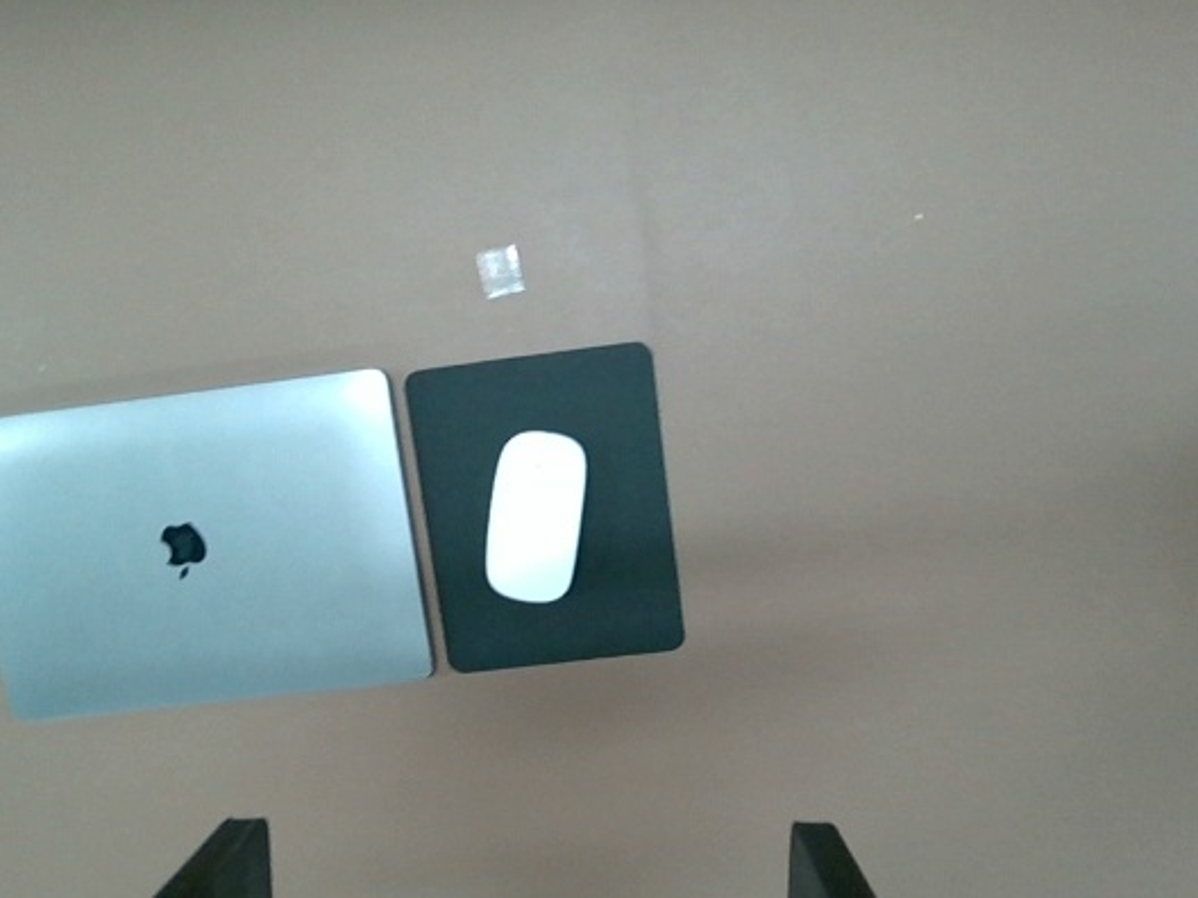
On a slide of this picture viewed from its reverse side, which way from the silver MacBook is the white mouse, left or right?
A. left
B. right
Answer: A
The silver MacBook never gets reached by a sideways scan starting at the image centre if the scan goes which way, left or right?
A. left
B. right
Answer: B
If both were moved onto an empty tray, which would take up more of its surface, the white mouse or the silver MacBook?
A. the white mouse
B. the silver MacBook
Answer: B
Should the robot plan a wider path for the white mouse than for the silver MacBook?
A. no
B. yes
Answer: A
